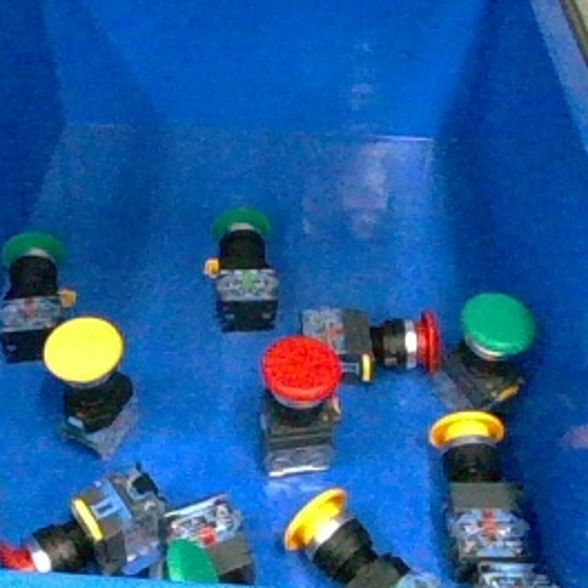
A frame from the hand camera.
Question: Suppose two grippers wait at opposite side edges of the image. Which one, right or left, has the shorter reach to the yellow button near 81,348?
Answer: left

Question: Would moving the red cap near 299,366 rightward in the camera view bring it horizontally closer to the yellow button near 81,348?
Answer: no

